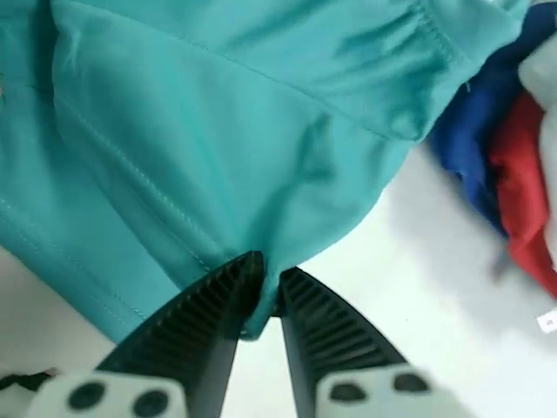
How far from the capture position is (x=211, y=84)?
0.16 m

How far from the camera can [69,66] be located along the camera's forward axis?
0.459ft

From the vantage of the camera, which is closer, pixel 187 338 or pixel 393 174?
pixel 187 338

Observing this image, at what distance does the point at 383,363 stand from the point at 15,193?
143 mm

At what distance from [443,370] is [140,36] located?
0.715ft

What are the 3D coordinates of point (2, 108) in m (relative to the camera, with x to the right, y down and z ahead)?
(-0.104, -0.037, 0.143)

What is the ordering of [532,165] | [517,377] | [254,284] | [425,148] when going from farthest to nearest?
[517,377]
[425,148]
[532,165]
[254,284]

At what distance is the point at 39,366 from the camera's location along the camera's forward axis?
6.43 inches

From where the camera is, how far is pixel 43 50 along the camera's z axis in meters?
0.14

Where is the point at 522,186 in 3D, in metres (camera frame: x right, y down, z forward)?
(0.093, -0.009, 0.156)

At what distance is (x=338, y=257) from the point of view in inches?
7.51

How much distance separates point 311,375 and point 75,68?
131mm

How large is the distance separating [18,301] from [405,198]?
176mm

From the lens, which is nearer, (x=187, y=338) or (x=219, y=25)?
(x=187, y=338)

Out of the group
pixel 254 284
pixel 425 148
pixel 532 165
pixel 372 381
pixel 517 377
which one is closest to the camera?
pixel 372 381

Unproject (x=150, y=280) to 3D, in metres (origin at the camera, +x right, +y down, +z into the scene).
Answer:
(-0.056, 0.030, 0.163)

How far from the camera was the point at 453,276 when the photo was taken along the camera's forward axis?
0.21 m

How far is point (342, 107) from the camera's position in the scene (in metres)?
0.17

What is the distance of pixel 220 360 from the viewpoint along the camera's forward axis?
0.321 feet

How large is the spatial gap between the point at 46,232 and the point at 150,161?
5.0 cm

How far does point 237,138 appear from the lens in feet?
0.53

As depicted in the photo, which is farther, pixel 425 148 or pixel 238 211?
pixel 425 148

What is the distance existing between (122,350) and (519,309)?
217 mm
